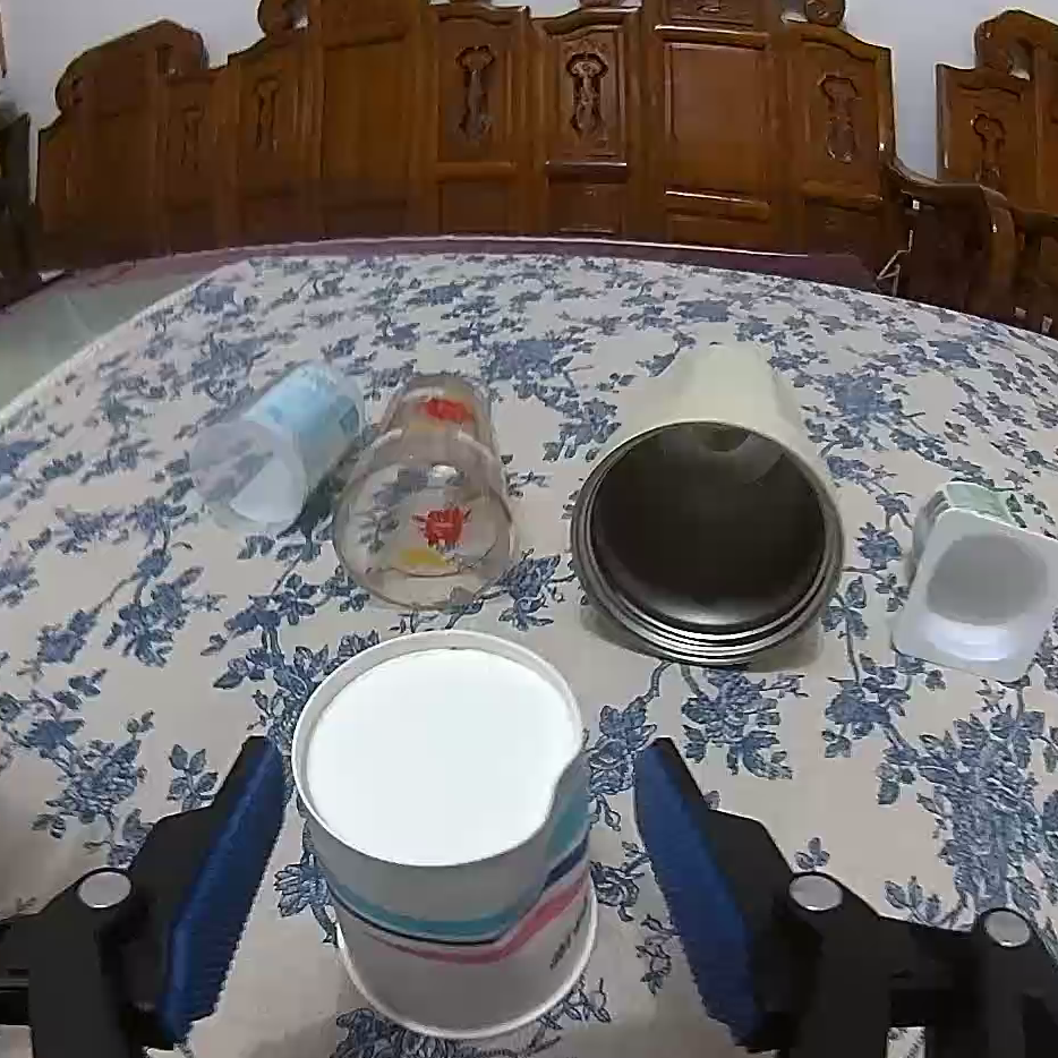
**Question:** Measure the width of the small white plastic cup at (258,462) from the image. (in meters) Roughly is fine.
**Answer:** approximately 0.05 m

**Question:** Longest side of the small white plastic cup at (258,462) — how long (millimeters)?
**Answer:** approximately 93 mm

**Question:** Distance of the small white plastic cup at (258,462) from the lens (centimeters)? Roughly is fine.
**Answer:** approximately 30 cm

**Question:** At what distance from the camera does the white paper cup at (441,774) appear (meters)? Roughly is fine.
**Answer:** approximately 0.12 m

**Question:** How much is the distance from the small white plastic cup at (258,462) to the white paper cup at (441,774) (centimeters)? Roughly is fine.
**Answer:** approximately 22 cm

